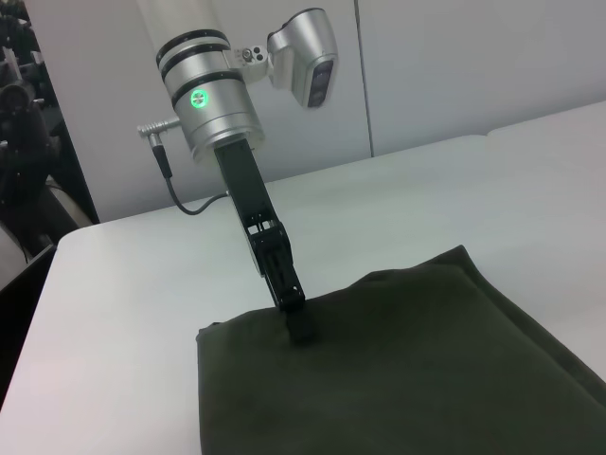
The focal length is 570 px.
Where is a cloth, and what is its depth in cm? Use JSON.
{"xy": [423, 364], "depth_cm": 39.6}
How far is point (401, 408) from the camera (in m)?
0.36
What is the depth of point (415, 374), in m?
0.39
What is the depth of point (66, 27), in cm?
68.4
